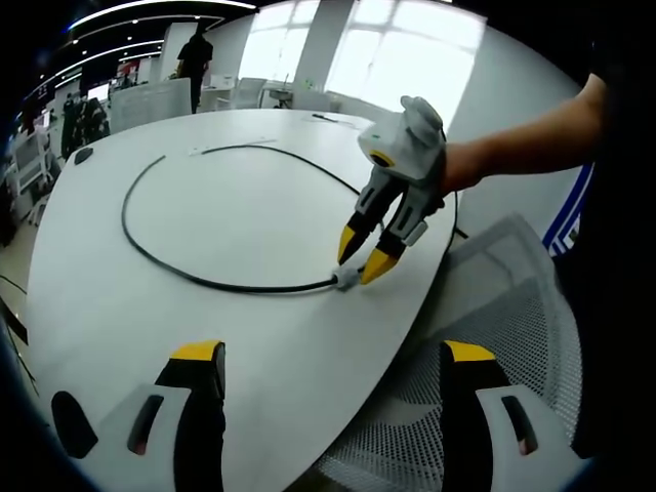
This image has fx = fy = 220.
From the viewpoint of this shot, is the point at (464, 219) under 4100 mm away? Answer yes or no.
yes

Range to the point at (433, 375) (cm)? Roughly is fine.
I'd estimate 17 cm.

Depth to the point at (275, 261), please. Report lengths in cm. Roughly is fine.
That's 26 cm.

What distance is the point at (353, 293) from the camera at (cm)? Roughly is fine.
Its depth is about 26 cm.

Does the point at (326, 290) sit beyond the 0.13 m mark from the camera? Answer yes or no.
yes

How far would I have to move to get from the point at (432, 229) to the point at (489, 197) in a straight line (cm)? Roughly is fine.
I'd say 205 cm.

